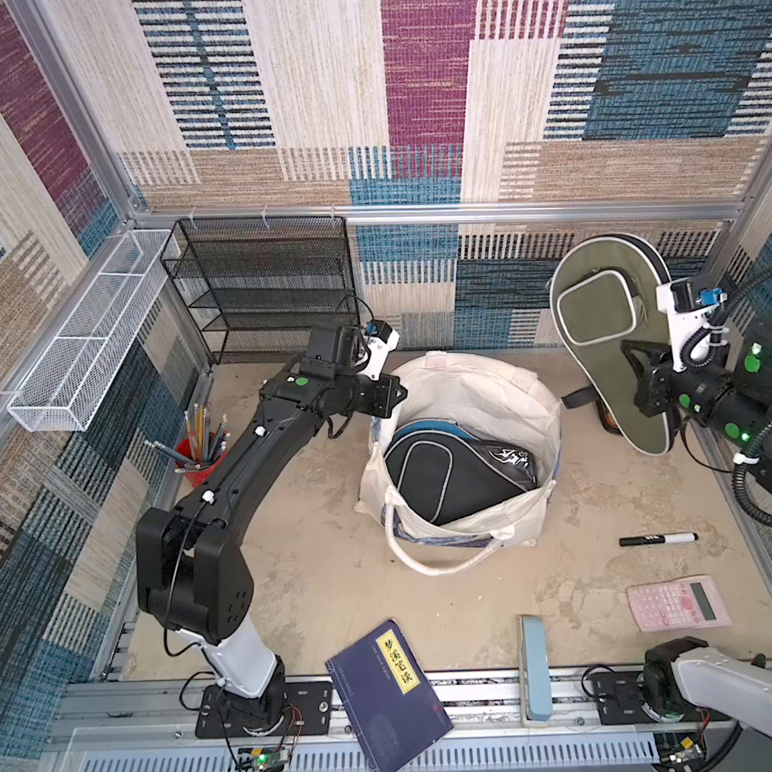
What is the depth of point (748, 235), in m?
0.986
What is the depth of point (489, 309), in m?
1.176
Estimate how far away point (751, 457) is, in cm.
41.0
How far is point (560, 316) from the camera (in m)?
0.678
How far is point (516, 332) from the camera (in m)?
1.241
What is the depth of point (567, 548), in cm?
91.2
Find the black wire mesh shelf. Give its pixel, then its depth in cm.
(283, 282), 111.7 cm
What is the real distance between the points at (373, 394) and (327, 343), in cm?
12.4
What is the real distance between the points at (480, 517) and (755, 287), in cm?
47.0
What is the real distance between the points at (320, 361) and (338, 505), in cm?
41.5
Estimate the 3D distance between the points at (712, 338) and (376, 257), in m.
0.740
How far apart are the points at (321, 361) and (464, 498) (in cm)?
36.2
